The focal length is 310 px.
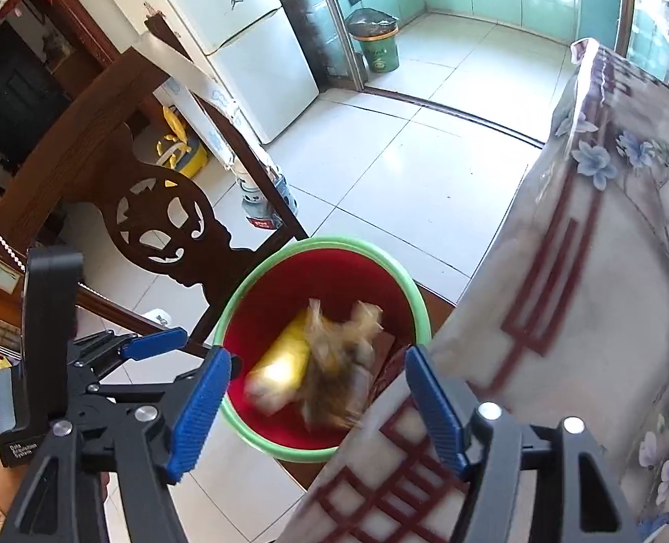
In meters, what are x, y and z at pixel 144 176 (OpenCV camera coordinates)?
(-0.283, -0.142, 0.390)

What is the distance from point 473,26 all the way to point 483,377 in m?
2.61

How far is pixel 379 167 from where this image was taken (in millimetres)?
1264

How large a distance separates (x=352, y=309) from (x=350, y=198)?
2.821ft

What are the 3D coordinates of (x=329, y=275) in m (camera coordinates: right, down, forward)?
(-0.007, 0.005, 0.405)

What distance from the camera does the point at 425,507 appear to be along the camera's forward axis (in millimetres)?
161

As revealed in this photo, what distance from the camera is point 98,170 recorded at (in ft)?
1.10

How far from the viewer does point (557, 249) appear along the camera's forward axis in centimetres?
20.8

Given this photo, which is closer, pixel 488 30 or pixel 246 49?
pixel 246 49

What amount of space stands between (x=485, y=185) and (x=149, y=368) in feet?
5.17

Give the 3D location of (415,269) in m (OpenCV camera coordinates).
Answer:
(0.274, -0.008, 1.031)

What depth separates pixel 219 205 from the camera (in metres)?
1.45

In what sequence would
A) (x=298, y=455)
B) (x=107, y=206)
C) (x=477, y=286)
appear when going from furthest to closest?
(x=107, y=206), (x=298, y=455), (x=477, y=286)

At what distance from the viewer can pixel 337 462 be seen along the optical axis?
203mm

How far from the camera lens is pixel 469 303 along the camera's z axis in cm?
23.0

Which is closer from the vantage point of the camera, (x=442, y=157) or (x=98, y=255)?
(x=442, y=157)

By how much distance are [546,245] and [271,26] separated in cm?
152.9

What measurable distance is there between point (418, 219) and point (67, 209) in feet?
10.12

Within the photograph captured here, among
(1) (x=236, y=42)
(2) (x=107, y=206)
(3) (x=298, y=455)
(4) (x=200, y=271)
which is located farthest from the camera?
(1) (x=236, y=42)

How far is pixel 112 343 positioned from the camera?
0.618 ft

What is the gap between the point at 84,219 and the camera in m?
1.97

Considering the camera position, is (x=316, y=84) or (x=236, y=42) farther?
(x=316, y=84)

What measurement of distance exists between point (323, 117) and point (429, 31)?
4.080 ft
